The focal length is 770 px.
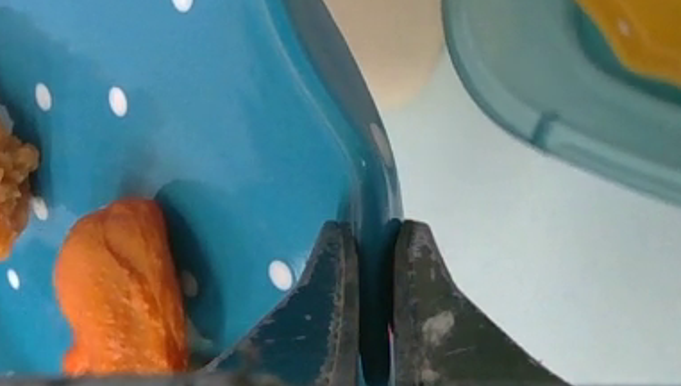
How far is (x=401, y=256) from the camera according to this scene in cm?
12.0

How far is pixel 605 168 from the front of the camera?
338 millimetres

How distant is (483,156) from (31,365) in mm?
295

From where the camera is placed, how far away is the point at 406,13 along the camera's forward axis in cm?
46.5

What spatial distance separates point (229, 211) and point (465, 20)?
0.780 feet

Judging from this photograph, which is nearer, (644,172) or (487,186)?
(644,172)

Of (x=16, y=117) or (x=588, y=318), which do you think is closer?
(x=16, y=117)

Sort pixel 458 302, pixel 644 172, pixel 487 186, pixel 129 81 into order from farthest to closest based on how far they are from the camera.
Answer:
pixel 487 186 > pixel 644 172 > pixel 129 81 > pixel 458 302

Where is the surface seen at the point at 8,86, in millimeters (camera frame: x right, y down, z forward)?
(-92, -30, 215)

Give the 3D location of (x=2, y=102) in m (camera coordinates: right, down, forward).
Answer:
(-0.094, -0.026, 0.219)

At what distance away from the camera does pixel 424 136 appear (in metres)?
0.491

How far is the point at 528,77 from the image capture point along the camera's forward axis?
1.230ft

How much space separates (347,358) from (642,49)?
1.130 feet

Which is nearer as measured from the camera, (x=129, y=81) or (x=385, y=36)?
(x=129, y=81)

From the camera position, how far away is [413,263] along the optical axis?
0.378ft

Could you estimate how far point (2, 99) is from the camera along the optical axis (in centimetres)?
21.8

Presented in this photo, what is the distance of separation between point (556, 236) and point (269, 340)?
0.372m

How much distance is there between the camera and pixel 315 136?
15.2 centimetres

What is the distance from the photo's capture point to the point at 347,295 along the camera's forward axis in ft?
0.337

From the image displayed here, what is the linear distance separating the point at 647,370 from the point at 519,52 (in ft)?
0.602

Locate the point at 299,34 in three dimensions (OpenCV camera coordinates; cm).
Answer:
(-0.7, -2.9, 13.8)

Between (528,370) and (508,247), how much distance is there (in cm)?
38.6

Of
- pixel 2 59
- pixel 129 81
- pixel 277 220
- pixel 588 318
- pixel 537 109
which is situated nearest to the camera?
pixel 277 220
